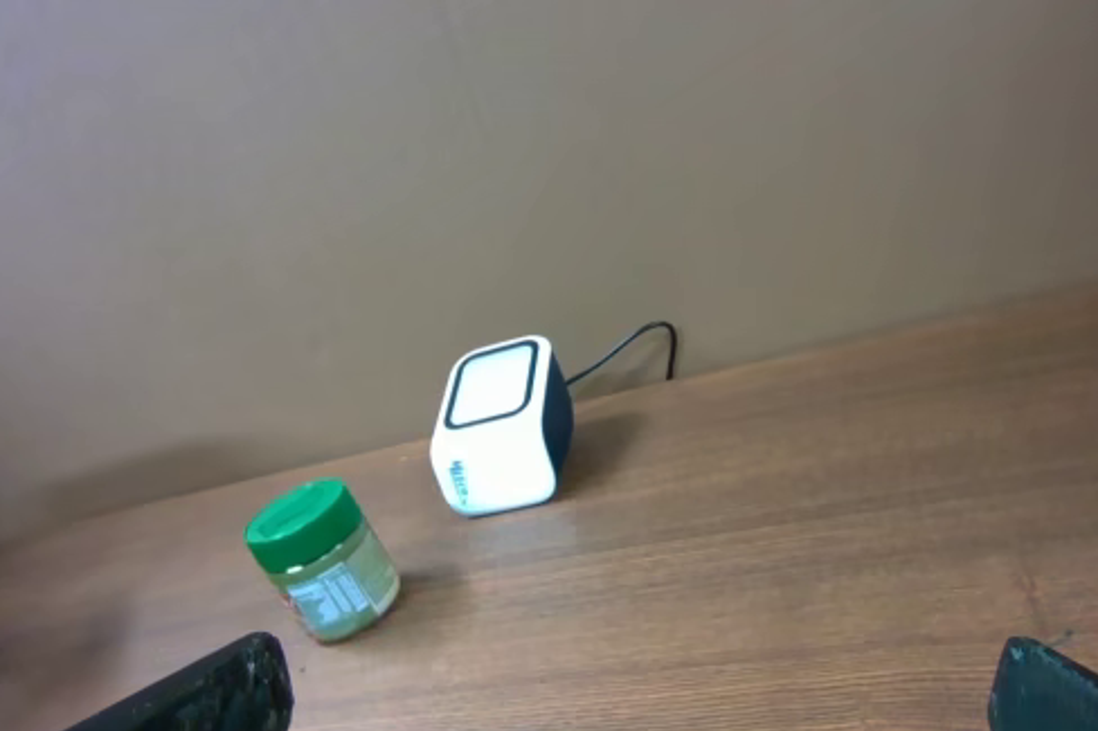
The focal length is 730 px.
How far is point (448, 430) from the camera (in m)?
0.533
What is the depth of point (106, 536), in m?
0.759
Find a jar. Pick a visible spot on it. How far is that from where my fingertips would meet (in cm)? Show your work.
Where the fingertips would meet: pixel (639, 671), depth ≈ 9.5 cm
Jar: pixel (311, 538), depth ≈ 42.6 cm
Ahead = object depth − fingertip depth = 42.6 − 9.5 = 33.1 cm
Right of the fingertips ≈ -19.3 cm
Down from the fingertips ≈ 4.5 cm
Straight-line distance = √(ahead² + right² + down²) = √(33.1² + (-19.3)² + 4.5²) = 38.6 cm
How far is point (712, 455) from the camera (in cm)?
51.4
